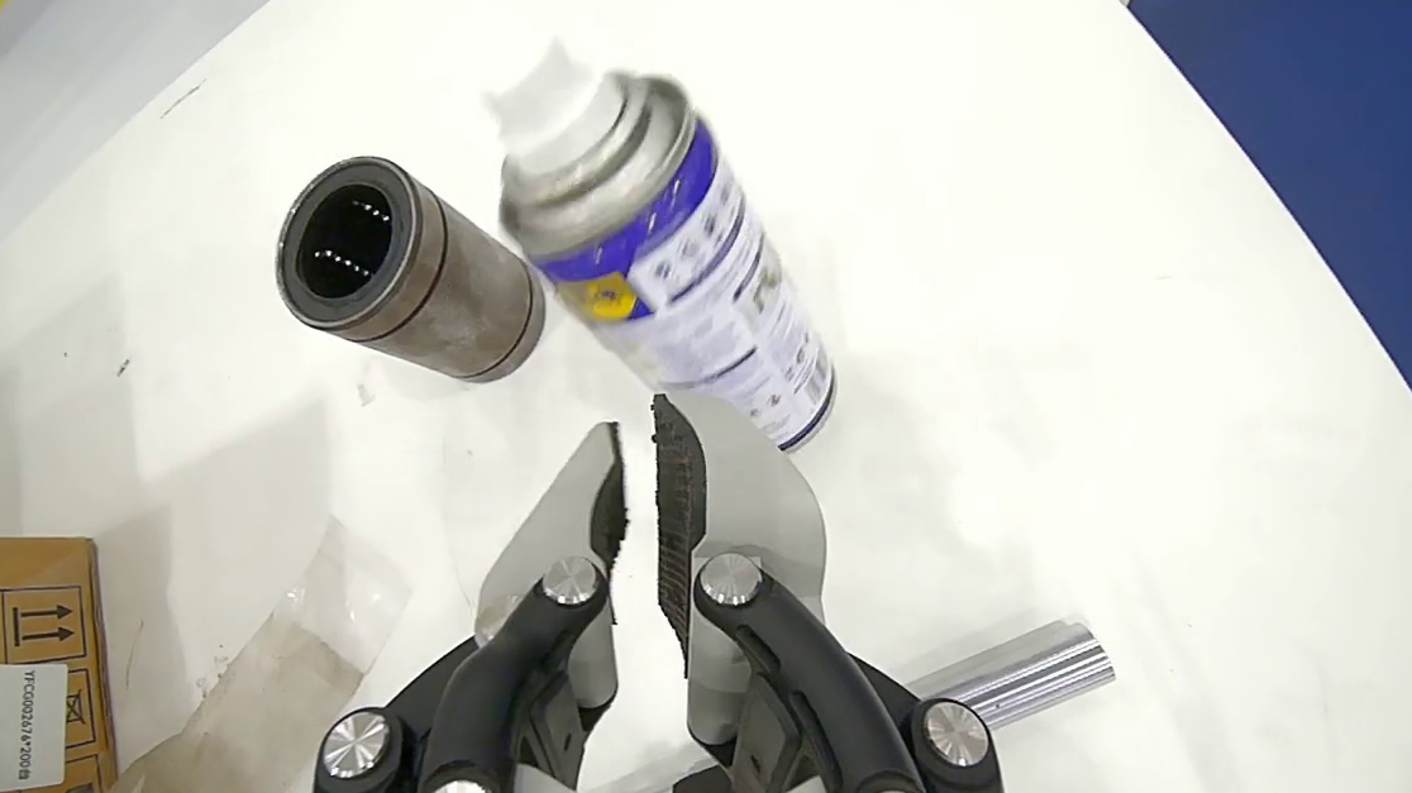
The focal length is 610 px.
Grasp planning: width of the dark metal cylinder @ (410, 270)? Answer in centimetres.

I'd say 4.8 centimetres.

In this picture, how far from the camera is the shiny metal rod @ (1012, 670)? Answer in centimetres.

Its depth is about 16.0 centimetres.

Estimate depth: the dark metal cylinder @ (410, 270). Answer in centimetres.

Close to 16.1 centimetres.

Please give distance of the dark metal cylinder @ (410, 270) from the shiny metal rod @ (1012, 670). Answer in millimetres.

Around 193 millimetres.

